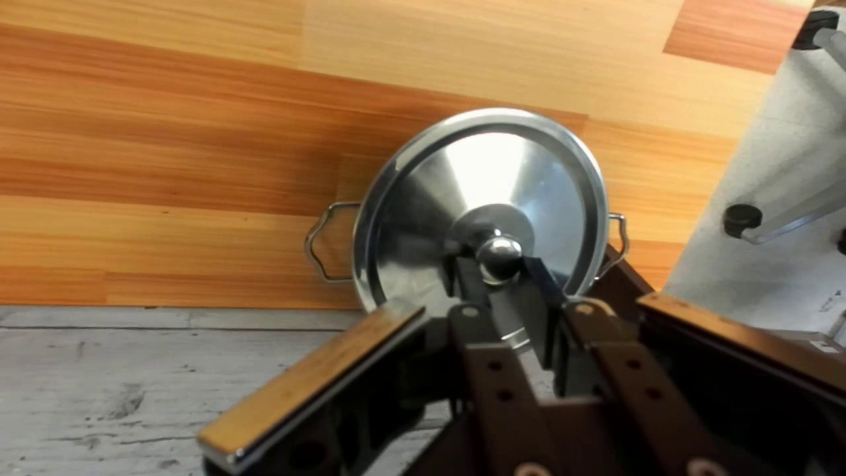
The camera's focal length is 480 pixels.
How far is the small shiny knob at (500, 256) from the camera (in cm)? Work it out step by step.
Physical span ≈ 1.6 cm
Edges: (493, 236), (508, 279)
Apparent span = √((508 − 493)² + (279 − 236)²) = 46 px
Depth = focal length × physical span ÷ apparent span = 480 × 1.6 ÷ 46 = 16.7 cm
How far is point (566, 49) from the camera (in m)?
0.20
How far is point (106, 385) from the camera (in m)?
0.17
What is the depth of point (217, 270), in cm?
21.1
